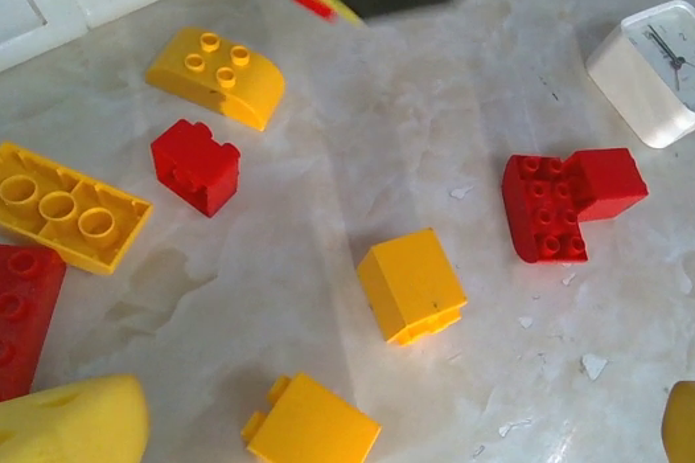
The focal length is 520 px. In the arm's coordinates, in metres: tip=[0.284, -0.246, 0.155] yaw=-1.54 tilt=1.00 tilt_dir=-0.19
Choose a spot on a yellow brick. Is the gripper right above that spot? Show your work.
Yellow brick: pixel (313, 437)
Where the gripper would land: (308, 453)
Offset right in the image ≈ 0.001 m
Offset up in the image ≈ 0.005 m
Image right, in the arm's axes = (cos(yaw), sin(yaw)) = (cos(-1.54), sin(-1.54)) = (0.031, -1.000)
Image up, in the arm's axes = (-sin(yaw), cos(yaw)) = (1.000, 0.031)
Move = offset right × image right + offset up × image up = 0.001 × (0.031, -1.000) + 0.005 × (1.000, 0.031) = (0.005, -0.001) m
New position = tip + move = (0.284, -0.246) + (0.005, -0.001) = (0.289, -0.247) m
Distance to move = √(0.005² + (-0.001)²) = 0.005 m
Lined up (within 0.02 m)? 0.005 < 0.02, so yes
